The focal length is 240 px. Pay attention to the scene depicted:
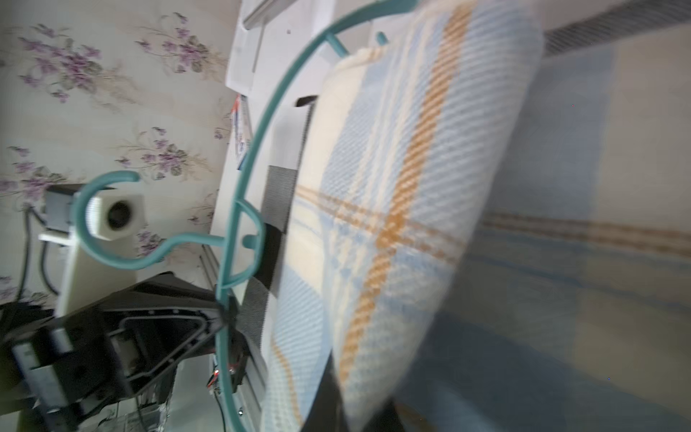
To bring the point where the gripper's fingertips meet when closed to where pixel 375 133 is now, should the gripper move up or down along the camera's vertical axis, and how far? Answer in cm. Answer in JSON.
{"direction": "up", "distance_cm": 8.0}

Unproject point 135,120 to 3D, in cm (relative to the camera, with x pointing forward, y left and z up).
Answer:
(52.2, 45.9, 18.9)

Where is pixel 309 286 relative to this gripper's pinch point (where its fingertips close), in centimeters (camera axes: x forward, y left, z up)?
(1.7, 1.8, 2.0)

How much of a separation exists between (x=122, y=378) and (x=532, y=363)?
242 mm

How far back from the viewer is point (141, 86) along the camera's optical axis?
20.27 inches

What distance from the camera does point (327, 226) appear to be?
0.352 feet

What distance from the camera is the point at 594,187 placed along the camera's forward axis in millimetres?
103

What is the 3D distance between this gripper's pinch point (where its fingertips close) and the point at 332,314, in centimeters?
1.7

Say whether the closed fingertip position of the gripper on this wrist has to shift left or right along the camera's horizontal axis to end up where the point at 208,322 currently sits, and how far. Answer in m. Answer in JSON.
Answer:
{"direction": "left", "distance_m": 0.099}

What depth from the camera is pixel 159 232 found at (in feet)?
1.952

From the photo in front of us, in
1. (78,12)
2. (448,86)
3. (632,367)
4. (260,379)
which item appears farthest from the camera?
(78,12)

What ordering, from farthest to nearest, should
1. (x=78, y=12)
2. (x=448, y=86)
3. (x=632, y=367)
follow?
(x=78, y=12) > (x=632, y=367) > (x=448, y=86)

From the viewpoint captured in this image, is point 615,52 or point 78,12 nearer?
point 615,52

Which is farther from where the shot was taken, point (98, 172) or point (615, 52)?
point (98, 172)

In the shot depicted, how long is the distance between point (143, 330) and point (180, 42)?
61.0 centimetres

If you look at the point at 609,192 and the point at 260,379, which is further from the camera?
the point at 260,379

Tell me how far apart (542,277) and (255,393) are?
35.3 cm

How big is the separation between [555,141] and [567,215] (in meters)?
0.033

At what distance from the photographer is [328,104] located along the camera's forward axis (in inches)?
5.18

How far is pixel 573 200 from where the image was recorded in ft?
0.352

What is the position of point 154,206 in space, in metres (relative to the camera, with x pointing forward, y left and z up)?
(0.577, 0.461, 0.017)

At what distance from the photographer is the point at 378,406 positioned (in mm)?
63

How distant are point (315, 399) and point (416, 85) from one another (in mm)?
92

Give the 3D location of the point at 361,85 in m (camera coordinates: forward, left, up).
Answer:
(0.114, -0.007, 0.057)

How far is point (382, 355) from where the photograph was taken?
77mm

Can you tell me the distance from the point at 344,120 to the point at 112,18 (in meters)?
0.652

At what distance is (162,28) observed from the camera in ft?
1.681
